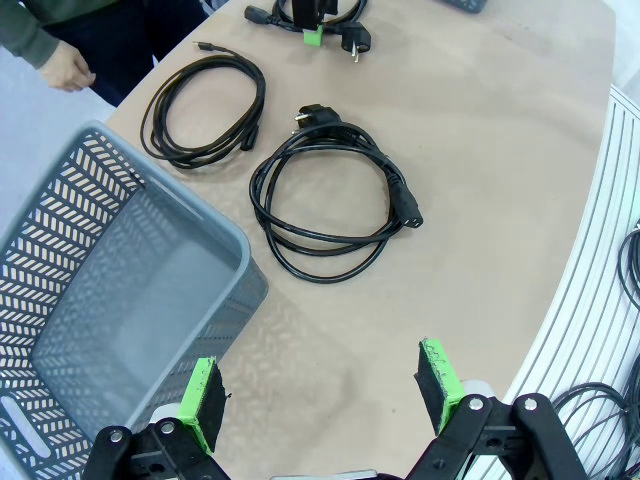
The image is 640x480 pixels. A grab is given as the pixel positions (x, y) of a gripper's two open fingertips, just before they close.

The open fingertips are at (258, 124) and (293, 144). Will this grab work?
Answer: No

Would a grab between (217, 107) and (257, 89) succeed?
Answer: No

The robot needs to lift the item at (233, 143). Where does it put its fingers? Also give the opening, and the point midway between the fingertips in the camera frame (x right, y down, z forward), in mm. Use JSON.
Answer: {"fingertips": [[241, 106], [281, 87]], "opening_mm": 53, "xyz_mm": [-78, -194, 398]}

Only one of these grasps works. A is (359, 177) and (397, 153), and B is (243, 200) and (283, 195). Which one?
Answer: A

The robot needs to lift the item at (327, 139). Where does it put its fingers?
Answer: [[352, 174], [395, 152]]

